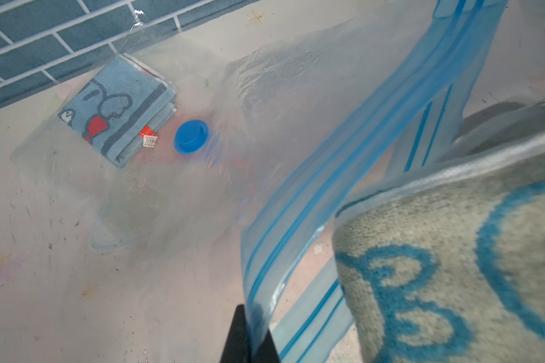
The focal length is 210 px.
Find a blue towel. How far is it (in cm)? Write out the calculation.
Pixel: (119, 110)
Edge pixels: (88, 142), (156, 72)
Span in the image = √((156 - 88)² + (142 - 72)²) = 98 px
Real span ≈ 14.7 cm
Depth = focal length · real span / span in the image = 210 · 14.7 / 98 = 31.5 cm
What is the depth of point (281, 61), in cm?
34.0
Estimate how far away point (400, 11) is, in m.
0.351
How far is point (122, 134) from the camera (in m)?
0.322
